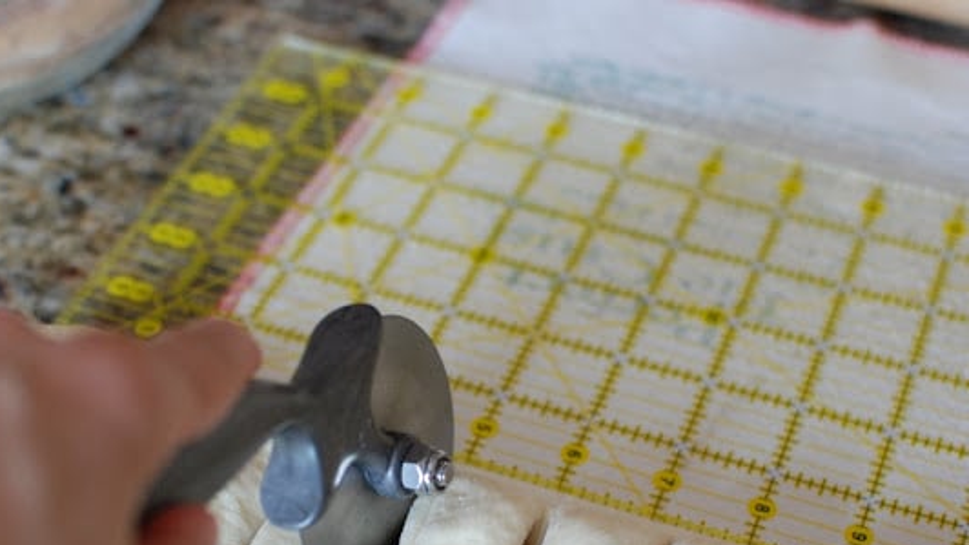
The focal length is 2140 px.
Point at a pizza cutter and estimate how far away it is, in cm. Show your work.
Location: (337, 447)
Edge pixels: (144, 516), (432, 345)
Size in pixels = sqrt((432 - 144)**2 + (516 - 345)**2) = 335 px
Physical size ~ 8.2 cm
Depth = focal length * physical size / size in pixels = 2140 * 8.2 / 335 = 52.4 cm
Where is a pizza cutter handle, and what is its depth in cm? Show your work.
Location: (226, 447)
Edge pixels: (142, 518), (295, 387)
Size in pixels = sqrt((295 - 142)**2 + (518 - 387)**2) = 201 px
Physical size ~ 4.3 cm
Depth = focal length * physical size / size in pixels = 2140 * 4.3 / 201 = 45.8 cm
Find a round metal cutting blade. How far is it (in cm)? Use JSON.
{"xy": [356, 502], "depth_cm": 54.8}
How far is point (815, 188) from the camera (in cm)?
73.5
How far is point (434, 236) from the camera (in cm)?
72.5
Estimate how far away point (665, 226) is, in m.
0.72
